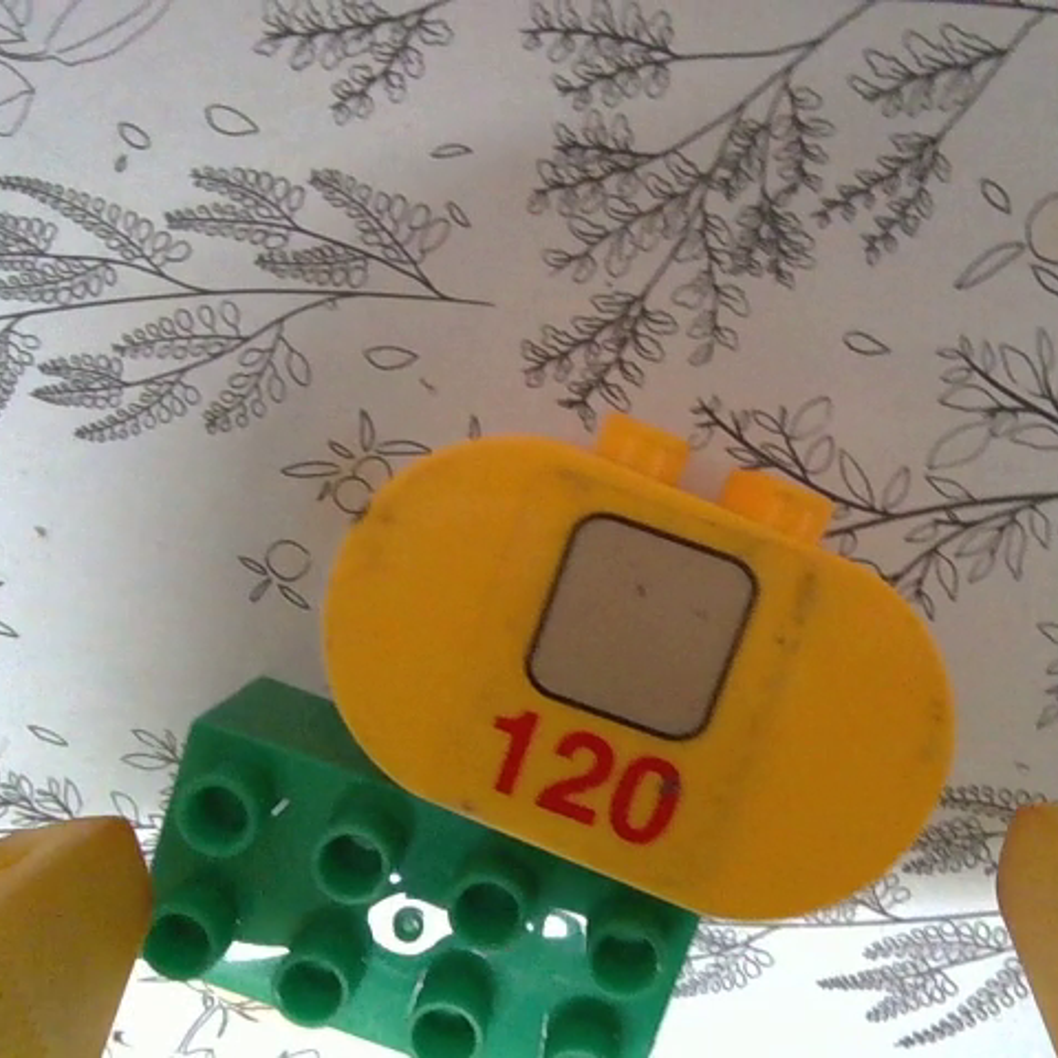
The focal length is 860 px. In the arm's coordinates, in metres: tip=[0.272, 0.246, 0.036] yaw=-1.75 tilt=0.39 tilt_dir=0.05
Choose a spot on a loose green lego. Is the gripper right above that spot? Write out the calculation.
Loose green lego: at (404, 915)
Spot straight below the gripper: (575, 856)
Gap right in the image ≈ -0.021 m
Gap up in the image ≈ -0.011 m
Image right, in the arm's axes = (cos(yaw), sin(yaw)) = (cos(-1.75), sin(-1.75)) = (-0.178, -0.984)
Image up, in the arm's axes = (-sin(yaw), cos(yaw)) = (0.984, -0.178)
Move = gap right × image right + gap up × image up = -0.021 × (-0.178, -0.984) + (-0.011) × (0.984, -0.178) = (-0.007, 0.023) m
Goal = tip + move = (0.272, 0.246) + (-0.007, 0.023) = (0.265, 0.269) m
Length of the move = √((-0.007)² + 0.023²) = 0.024 m
Lined up (within 0.02 m)? 0.024 ≥ 0.02, so no
